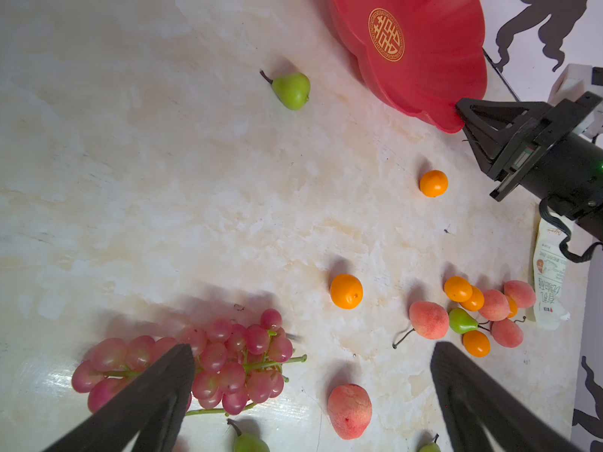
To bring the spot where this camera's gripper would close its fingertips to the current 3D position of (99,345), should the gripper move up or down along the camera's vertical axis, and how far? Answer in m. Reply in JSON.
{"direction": "down", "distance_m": 0.024}

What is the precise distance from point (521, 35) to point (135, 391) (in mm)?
623

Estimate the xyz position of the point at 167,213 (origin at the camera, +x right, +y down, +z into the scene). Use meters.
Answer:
(-0.103, -0.010, 0.199)

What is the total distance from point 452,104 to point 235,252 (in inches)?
11.87

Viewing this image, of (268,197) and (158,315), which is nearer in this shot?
(158,315)

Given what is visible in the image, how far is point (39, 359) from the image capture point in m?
0.170

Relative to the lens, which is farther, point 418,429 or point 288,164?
point 418,429

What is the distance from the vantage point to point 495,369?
0.415m

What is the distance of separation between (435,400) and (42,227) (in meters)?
0.448

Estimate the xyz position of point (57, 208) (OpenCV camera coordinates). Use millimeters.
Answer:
(-160, -11, 171)

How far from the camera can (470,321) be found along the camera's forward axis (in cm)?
33.4

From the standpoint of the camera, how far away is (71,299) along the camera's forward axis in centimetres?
17.6

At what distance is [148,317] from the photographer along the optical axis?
19.6 centimetres

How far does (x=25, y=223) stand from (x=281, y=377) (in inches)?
7.97

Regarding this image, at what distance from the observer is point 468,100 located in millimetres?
276

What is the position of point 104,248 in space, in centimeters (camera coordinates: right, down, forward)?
(-13.8, 1.4, 18.3)

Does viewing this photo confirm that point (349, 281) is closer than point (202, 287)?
No

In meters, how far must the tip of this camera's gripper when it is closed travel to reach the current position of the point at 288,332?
0.158

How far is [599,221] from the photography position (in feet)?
0.681

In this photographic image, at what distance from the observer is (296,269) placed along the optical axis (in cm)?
24.9

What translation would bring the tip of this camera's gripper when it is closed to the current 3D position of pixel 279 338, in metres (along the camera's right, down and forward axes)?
(-0.021, 0.040, 0.119)

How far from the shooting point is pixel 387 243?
0.304 m

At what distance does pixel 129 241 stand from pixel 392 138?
288 mm

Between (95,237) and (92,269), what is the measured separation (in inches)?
0.80

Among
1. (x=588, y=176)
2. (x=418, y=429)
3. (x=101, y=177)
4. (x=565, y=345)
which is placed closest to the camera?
(x=101, y=177)

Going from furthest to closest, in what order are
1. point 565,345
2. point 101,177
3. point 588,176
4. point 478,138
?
point 565,345
point 478,138
point 588,176
point 101,177

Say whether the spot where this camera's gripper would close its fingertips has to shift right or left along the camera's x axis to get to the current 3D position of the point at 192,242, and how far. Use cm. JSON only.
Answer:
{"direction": "left", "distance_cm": 9.0}
